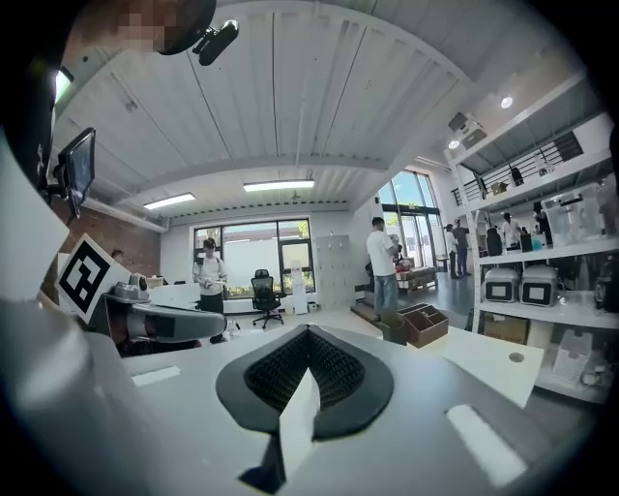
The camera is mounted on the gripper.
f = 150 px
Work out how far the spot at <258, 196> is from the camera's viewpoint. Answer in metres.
Depth: 3.128 m.
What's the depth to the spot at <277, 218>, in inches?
About 154.5 in.
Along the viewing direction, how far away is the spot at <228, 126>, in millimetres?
Its depth is about 1283 mm.
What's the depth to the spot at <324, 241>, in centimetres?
348.0 cm from the camera.
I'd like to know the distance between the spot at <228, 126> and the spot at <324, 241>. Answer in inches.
About 112.1 in.
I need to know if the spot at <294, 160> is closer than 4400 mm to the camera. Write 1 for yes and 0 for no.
1
